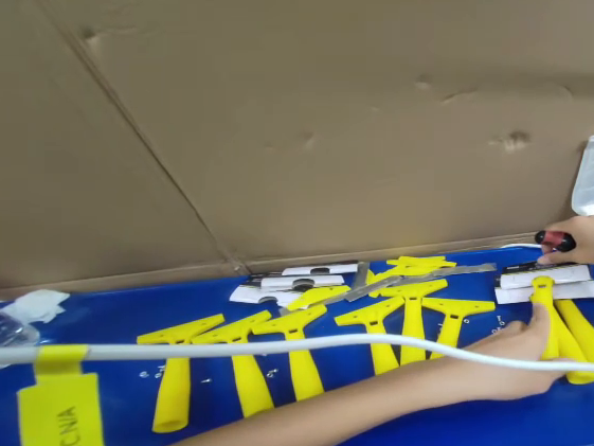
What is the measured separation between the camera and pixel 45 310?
2.070 feet

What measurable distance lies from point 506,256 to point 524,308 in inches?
5.62

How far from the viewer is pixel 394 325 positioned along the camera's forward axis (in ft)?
1.290

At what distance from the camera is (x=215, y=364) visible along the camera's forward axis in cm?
42.7

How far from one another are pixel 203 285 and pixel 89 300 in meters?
0.187

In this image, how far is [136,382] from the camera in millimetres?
423

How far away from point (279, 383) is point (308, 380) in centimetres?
3.4

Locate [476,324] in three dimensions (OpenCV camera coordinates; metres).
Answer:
(0.220, 0.167, 0.362)

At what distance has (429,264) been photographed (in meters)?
0.509

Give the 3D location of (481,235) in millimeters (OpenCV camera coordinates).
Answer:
(310, 20, 517)

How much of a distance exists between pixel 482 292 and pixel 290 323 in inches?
10.73

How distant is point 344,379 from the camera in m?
0.337

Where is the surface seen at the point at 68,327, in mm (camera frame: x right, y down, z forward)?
(-319, 209, 591)

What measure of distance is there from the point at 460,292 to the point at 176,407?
37.6 centimetres

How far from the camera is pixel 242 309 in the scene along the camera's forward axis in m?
0.516

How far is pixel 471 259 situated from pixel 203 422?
1.459 feet

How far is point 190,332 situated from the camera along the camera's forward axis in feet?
1.587

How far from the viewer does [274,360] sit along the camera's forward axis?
40.8 centimetres
